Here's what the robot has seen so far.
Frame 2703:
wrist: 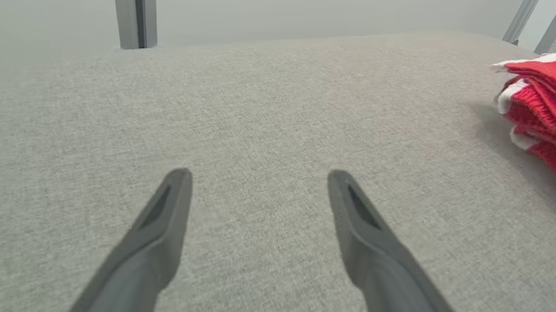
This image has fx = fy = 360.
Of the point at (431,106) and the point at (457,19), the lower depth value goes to the point at (431,106).
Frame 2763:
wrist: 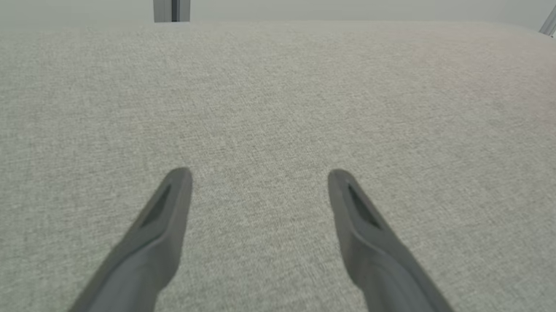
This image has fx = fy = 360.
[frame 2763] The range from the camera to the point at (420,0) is 82 cm.
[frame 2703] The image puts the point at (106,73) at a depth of 28 cm.
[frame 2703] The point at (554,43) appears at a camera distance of 98 cm.
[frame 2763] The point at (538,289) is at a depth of 17 cm.
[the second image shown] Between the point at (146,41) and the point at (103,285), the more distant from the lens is the point at (146,41).
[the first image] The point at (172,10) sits 63 cm from the camera.
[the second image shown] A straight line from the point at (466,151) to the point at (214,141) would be 16 cm long.
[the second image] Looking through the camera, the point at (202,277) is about 14 cm away.
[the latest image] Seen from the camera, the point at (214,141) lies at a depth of 20 cm.
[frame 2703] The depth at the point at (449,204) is 22 cm.
